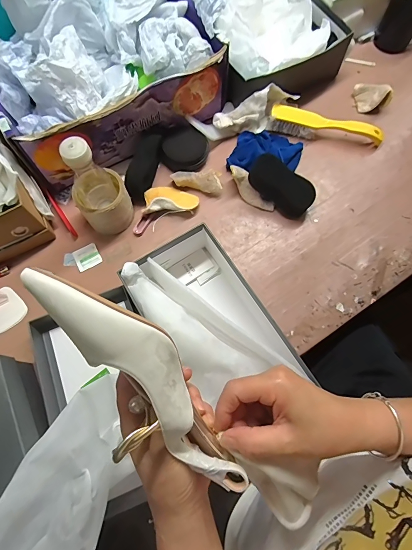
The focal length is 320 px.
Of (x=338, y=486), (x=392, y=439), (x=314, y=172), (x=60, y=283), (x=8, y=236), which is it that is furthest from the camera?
(x=314, y=172)

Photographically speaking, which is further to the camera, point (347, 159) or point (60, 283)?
point (347, 159)

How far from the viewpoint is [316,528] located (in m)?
0.308

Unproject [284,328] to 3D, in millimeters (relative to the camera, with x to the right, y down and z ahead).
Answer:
(130, 89, 542)

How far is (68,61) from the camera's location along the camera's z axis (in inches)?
20.46

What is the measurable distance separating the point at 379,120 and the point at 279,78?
0.763 ft

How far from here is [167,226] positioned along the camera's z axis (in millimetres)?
606

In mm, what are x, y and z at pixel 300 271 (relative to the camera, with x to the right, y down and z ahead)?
(168, -7, 576)

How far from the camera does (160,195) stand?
0.605 meters

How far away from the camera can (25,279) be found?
0.711ft

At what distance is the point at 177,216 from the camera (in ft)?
2.011

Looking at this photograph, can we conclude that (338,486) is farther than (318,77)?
No

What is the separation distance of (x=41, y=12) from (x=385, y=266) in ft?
2.416

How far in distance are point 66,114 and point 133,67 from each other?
15.4 cm

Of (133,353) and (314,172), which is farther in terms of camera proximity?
(314,172)

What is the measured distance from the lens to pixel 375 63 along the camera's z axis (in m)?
0.729

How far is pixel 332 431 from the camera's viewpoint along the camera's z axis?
0.846 ft

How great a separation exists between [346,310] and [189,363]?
0.283 m

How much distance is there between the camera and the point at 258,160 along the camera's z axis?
601 millimetres

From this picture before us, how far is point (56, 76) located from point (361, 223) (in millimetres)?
580

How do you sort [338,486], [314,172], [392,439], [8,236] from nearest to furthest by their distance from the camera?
1. [392,439]
2. [338,486]
3. [8,236]
4. [314,172]

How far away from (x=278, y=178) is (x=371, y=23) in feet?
1.536

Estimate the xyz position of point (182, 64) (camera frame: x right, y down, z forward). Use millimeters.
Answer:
(-41, -372, 574)
